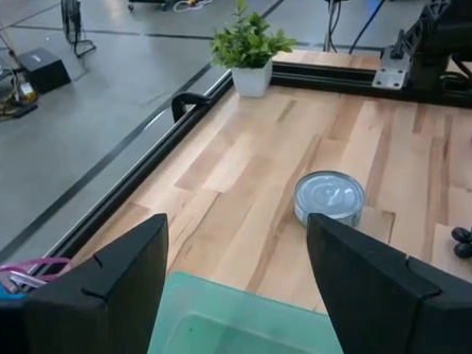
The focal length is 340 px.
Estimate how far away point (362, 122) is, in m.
0.586
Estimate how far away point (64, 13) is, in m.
3.391
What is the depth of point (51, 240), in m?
1.642
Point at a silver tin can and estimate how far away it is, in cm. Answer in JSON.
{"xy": [328, 191], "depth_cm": 43.5}
